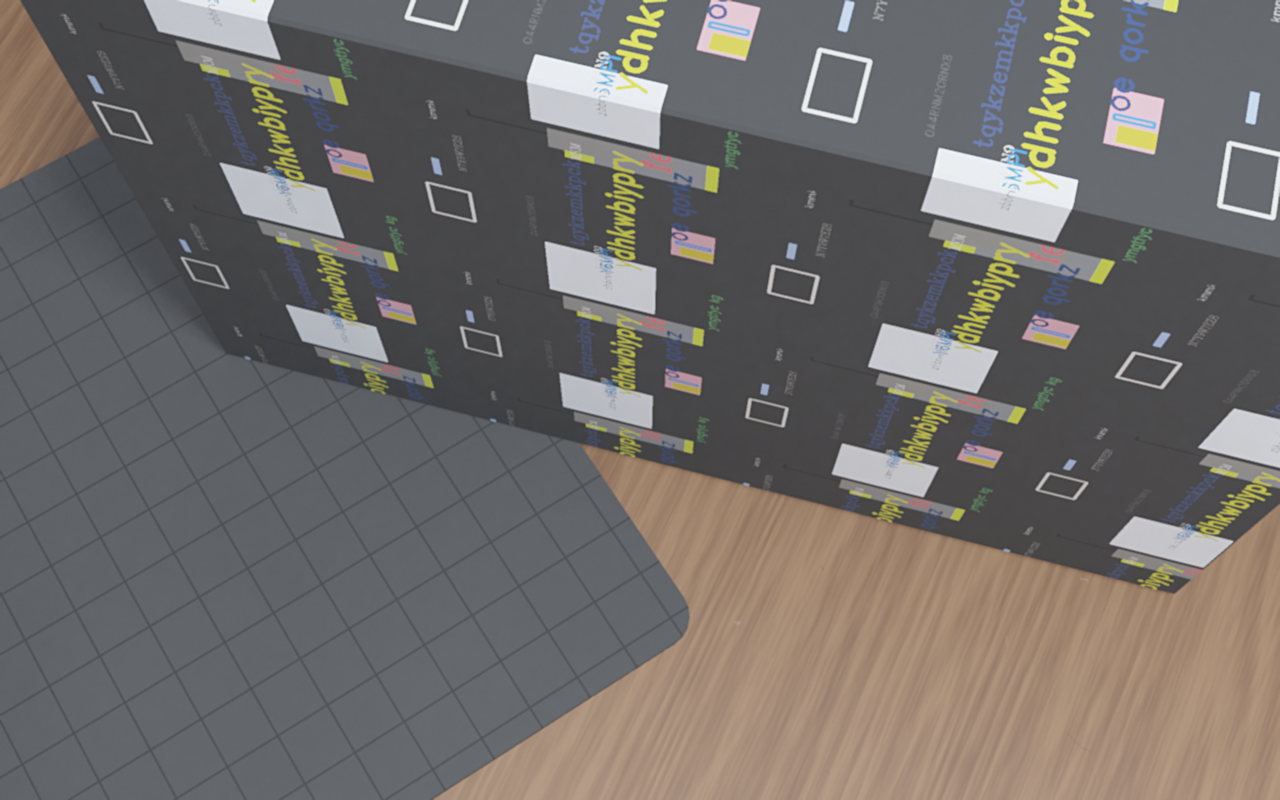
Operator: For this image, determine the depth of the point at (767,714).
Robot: about 469mm
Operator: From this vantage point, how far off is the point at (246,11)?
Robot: about 319mm
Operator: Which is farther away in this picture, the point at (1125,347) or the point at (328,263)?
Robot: the point at (328,263)
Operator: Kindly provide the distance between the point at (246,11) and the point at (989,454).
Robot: about 211mm
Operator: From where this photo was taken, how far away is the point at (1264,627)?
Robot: about 479mm
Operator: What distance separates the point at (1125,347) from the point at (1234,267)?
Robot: about 43mm
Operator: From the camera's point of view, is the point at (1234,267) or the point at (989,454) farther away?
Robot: the point at (989,454)
